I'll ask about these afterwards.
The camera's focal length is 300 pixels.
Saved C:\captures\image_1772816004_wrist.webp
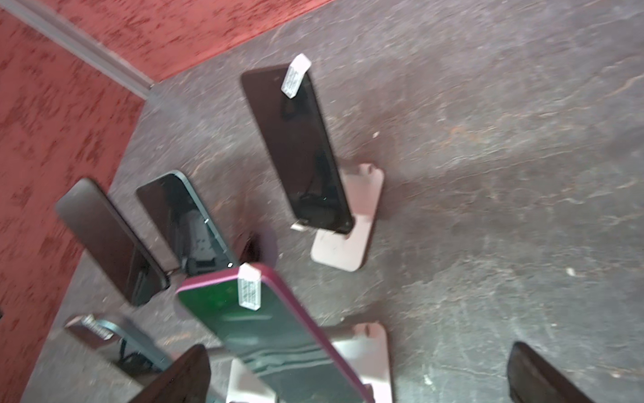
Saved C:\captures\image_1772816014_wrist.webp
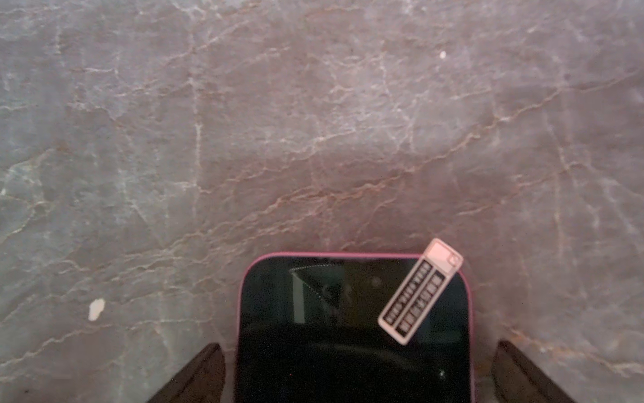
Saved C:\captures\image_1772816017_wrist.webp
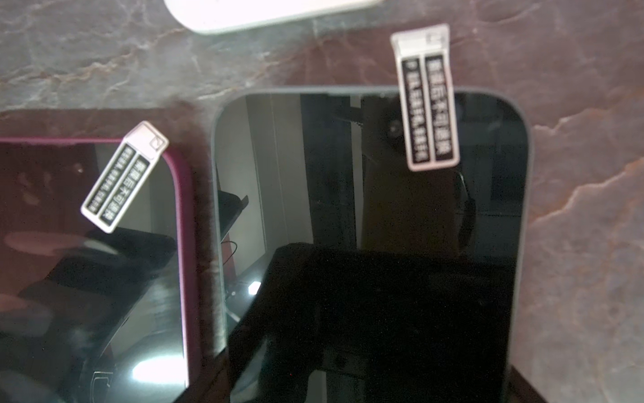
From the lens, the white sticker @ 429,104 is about 77 millimetres away.
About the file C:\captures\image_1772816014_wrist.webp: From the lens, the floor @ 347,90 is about 110 millimetres away.
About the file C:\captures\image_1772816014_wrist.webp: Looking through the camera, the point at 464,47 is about 104 millimetres away.
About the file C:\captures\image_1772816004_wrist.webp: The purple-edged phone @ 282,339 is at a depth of 186 millimetres.
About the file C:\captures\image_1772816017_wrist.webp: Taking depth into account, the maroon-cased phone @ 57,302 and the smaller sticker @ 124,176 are 41 millimetres apart.
